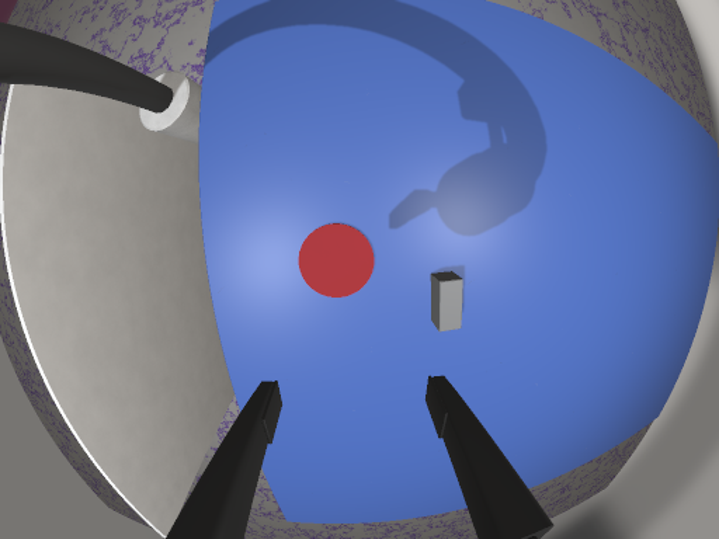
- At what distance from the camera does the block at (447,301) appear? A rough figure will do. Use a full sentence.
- The distance between the lens and the block at (447,301) is 33 centimeters.
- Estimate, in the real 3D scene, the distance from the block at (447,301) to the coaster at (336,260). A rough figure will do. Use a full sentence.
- The coaster at (336,260) lies at a distance from the block at (447,301) of about 15 centimeters.
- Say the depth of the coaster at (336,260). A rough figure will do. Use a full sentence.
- From the viewpoint of this photo, the coaster at (336,260) is 35 centimeters away.
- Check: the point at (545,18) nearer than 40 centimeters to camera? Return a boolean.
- false
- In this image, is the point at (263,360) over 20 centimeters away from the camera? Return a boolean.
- true
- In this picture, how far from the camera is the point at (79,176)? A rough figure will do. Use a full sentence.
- The z-distance from the camera to the point at (79,176) is 33 centimeters.
